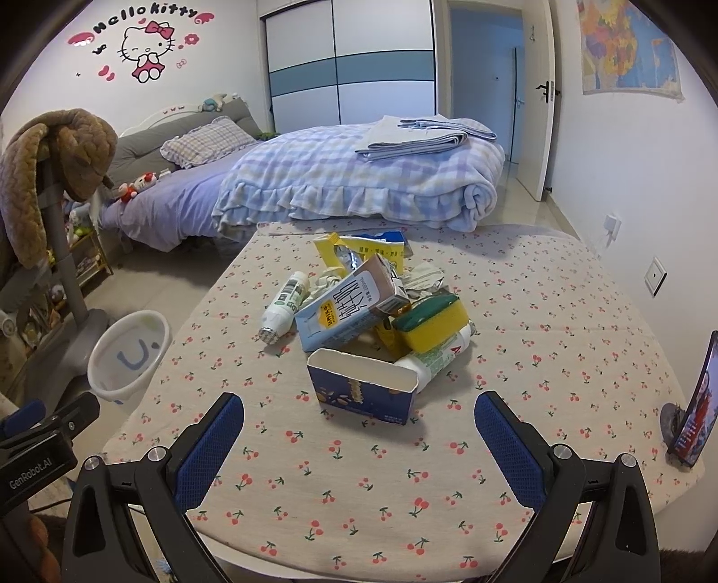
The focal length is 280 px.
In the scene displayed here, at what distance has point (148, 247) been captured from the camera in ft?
4.517

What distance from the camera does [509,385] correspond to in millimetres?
261

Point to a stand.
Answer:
(671, 424)

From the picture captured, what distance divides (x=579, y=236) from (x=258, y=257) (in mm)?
1526

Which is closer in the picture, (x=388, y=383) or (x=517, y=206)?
(x=388, y=383)

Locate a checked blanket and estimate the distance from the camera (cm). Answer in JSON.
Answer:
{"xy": [359, 184], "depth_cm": 48.1}

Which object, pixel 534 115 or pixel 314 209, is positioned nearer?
pixel 314 209

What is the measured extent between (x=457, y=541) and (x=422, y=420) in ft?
0.396

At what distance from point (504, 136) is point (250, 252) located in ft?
13.129

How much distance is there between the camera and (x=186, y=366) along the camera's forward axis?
0.298 metres

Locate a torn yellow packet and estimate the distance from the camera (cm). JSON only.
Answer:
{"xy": [354, 254], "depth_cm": 30.6}

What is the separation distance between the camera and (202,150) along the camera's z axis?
4.358 ft

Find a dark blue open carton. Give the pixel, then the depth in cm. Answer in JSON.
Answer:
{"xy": [363, 393], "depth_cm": 22.5}

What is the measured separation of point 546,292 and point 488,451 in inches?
11.57

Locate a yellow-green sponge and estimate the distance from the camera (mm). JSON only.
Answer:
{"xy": [433, 321], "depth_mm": 238}

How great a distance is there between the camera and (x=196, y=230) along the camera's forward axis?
82.8 centimetres

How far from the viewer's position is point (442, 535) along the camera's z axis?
15.9cm

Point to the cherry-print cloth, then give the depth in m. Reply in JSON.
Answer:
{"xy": [538, 341], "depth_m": 0.302}

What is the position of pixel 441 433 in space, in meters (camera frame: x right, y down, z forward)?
(0.074, 0.108, 0.231)

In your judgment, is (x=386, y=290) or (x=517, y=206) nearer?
(x=386, y=290)

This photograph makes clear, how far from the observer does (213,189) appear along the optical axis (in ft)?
2.400

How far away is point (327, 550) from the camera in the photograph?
0.156m

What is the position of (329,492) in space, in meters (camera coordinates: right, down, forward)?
(-0.027, 0.146, 0.195)
